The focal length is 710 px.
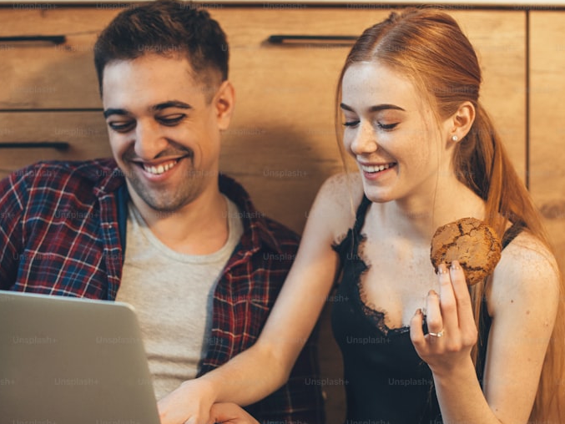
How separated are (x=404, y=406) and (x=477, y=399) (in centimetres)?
19

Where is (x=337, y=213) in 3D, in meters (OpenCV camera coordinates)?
(0.09, 0.00, 1.23)

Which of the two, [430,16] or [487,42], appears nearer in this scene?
[430,16]

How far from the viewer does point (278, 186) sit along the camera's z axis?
137 centimetres

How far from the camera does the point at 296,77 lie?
52.7 inches

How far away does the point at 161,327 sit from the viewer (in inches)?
47.2

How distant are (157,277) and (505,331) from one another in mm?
584

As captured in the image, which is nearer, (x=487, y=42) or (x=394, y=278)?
(x=394, y=278)

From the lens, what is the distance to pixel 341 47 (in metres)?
1.34

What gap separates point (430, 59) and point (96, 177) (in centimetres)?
62

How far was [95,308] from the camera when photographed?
78cm

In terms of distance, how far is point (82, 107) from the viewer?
1.34 meters

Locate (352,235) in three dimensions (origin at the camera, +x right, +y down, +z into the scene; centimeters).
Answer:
(12, 4, 120)

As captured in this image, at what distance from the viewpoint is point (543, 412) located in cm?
121

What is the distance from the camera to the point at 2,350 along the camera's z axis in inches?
33.4

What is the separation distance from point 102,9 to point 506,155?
770mm

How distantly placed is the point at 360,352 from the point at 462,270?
29 centimetres

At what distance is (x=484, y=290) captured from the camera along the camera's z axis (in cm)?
103

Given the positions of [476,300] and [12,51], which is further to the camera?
[12,51]

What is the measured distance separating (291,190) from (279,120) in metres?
0.14

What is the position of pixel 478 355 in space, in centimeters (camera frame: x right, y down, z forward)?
(30, 22, 107)
